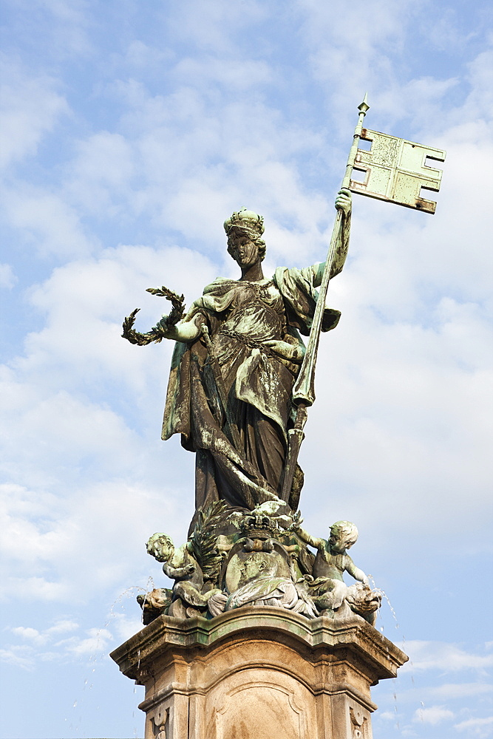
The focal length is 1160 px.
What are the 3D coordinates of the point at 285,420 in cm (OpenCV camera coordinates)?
(44, 57, 1292)

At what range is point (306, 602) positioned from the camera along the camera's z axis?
1088 centimetres

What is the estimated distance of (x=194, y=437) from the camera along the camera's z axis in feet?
42.7

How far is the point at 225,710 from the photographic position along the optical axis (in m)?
10.3

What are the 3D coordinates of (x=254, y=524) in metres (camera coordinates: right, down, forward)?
(0.08, 1.54, 11.53)

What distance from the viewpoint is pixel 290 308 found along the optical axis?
13.8 m

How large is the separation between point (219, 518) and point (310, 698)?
240cm

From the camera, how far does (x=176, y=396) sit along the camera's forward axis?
526 inches

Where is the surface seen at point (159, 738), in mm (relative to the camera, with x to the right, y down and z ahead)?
(-794, 3363, 10555)

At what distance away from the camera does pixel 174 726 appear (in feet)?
33.9

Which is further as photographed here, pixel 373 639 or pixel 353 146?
pixel 353 146

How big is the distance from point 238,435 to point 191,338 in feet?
4.37

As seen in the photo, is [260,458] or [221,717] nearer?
[221,717]

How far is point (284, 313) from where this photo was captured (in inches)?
542

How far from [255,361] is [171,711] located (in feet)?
13.8

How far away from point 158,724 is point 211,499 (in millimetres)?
2713

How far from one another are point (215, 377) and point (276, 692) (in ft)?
13.1

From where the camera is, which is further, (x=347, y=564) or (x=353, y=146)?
(x=353, y=146)

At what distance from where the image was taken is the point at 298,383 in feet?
41.7

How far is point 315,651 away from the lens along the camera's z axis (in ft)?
34.6

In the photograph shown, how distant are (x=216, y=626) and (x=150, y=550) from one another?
1.42 m
